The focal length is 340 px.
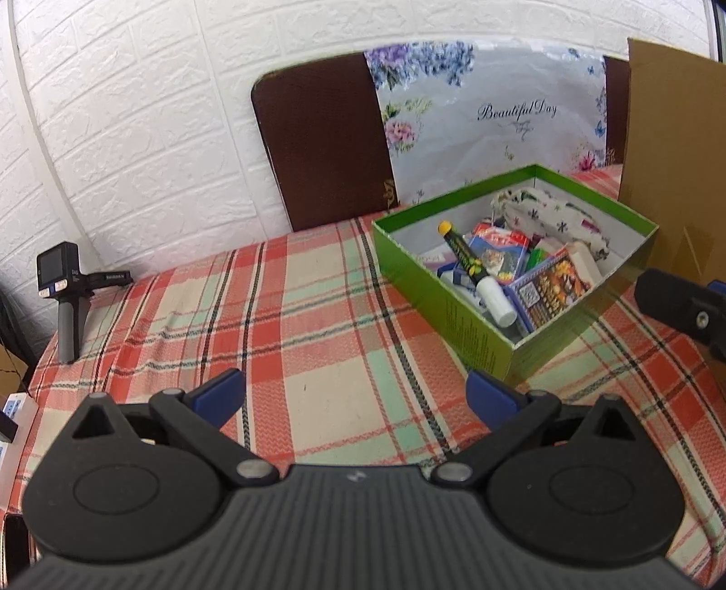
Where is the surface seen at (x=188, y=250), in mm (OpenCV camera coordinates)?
(-283, -73, 533)

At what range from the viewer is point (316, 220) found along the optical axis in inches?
20.83

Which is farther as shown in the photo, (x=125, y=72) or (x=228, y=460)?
(x=125, y=72)

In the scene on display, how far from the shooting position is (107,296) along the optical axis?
49.0cm

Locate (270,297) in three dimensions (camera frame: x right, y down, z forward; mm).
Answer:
(-102, 5, 409)

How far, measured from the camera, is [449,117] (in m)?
0.45

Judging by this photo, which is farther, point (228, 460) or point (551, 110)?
point (551, 110)

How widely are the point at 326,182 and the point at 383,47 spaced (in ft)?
0.73

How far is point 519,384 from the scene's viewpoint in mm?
253

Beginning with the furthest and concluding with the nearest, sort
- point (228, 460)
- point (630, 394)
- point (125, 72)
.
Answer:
point (125, 72) > point (630, 394) > point (228, 460)

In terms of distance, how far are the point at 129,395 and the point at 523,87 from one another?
2.329ft

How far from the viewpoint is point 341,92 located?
413 millimetres

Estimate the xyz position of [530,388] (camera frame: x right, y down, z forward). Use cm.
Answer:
(14.8, 8.0, 24.8)

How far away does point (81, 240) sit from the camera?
46.0 centimetres

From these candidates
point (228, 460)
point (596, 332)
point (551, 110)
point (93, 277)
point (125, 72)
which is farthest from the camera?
point (551, 110)

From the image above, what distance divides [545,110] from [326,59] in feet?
1.24

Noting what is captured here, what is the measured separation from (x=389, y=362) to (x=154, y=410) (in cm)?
24.1

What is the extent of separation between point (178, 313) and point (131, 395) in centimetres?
13.6

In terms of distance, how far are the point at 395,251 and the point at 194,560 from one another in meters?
0.31

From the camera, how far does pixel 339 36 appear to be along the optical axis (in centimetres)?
37.7

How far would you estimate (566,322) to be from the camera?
0.756 feet

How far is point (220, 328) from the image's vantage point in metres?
0.38

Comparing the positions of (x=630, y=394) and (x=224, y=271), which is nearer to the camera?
(x=630, y=394)
